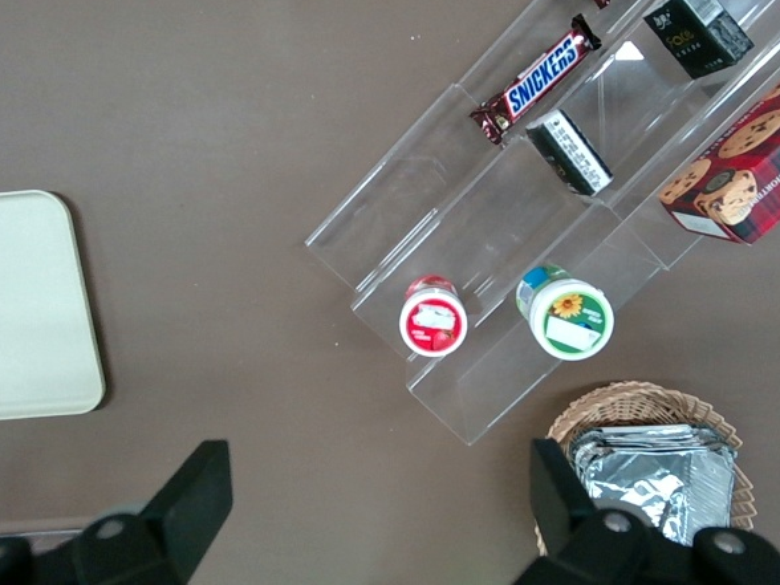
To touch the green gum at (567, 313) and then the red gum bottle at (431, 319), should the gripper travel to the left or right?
Left
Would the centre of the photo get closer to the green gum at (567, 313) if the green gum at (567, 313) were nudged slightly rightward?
No
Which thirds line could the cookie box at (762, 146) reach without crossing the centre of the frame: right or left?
Right
